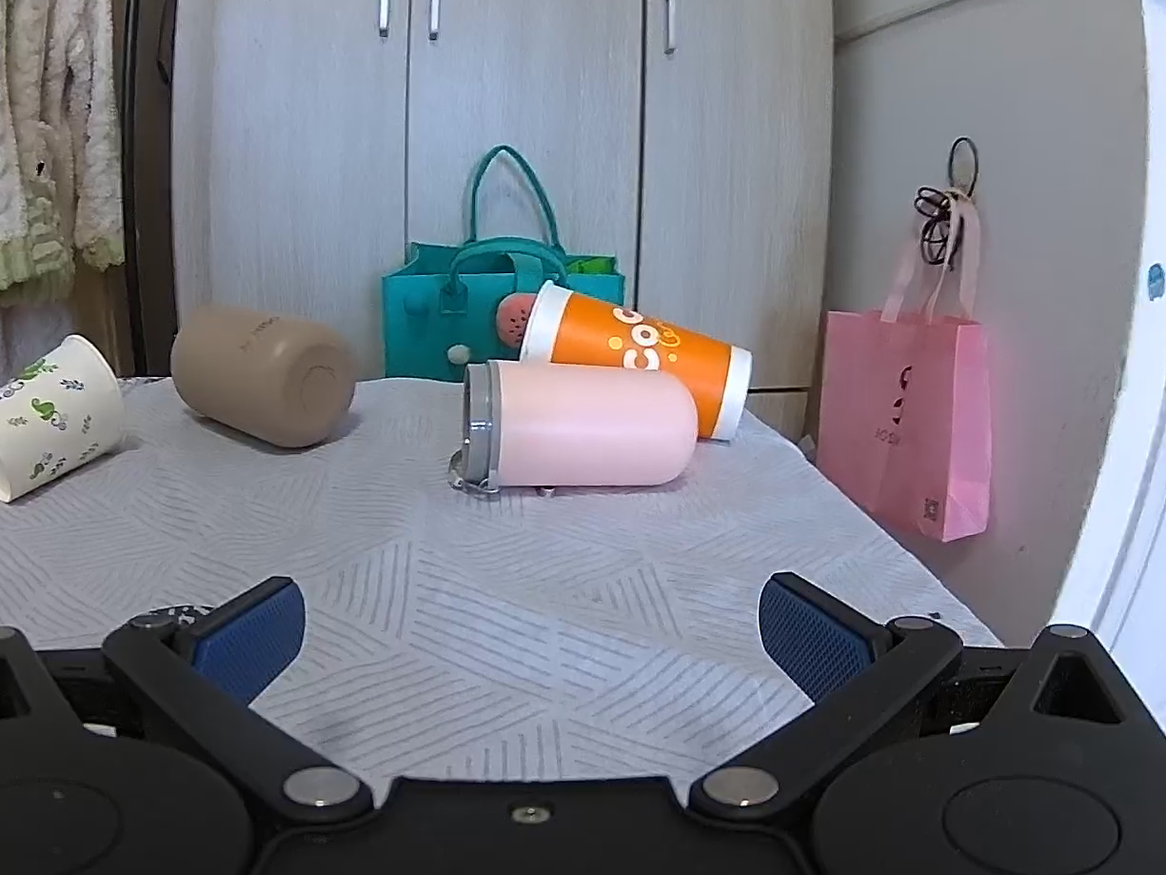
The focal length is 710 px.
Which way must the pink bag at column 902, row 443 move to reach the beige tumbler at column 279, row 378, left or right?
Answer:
Left
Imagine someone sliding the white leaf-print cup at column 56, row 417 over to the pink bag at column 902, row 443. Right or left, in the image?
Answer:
Right
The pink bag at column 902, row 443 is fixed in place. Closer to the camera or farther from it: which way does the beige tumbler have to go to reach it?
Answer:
Farther
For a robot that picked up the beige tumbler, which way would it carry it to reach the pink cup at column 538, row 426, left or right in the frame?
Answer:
Right
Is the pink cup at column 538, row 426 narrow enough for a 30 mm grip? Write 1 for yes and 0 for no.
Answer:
0
